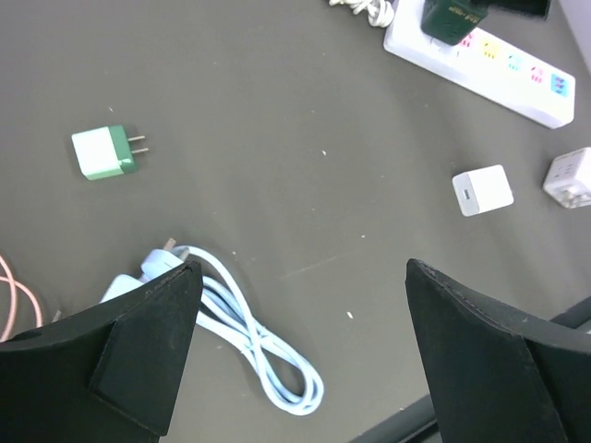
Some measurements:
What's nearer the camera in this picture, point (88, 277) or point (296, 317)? point (88, 277)
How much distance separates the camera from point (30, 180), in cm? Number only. 32.6
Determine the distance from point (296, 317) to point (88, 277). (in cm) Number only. 20.3
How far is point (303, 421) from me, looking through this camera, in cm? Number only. 36.1
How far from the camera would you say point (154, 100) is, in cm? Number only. 37.2
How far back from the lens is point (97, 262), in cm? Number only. 33.1
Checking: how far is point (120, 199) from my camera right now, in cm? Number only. 34.6
